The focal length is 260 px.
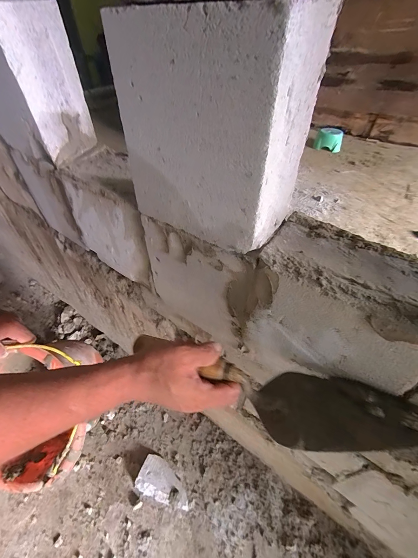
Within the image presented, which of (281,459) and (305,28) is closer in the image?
(305,28)

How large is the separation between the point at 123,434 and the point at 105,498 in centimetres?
14.4

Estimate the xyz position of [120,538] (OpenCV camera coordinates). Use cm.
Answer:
(-21.4, 61.3, 63.9)

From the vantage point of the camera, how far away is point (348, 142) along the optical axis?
2301 mm

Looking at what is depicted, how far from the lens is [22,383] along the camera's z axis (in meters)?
0.258

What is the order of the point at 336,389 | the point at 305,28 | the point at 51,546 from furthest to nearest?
1. the point at 51,546
2. the point at 336,389
3. the point at 305,28

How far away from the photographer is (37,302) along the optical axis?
3.608 feet

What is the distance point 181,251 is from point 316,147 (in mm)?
2428

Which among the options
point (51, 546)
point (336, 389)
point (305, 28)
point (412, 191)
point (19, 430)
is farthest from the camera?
point (412, 191)

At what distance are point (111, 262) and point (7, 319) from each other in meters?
0.205

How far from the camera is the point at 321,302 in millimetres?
264

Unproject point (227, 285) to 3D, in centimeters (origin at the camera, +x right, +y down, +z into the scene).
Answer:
(2.3, 0.7, 34.0)

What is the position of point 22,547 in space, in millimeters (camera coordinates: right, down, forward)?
(-439, 628, 617)

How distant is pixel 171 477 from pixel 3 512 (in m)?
0.428

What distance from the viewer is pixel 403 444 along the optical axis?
0.253m

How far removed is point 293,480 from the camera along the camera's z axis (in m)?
0.694

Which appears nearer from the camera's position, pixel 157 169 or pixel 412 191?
pixel 157 169

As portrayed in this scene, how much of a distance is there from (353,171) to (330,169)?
15.9cm

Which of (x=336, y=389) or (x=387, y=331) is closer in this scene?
(x=387, y=331)

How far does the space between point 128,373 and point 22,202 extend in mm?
628

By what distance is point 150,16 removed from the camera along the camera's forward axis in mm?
186

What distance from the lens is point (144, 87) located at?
0.228 m

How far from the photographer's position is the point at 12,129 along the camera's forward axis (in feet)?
1.410
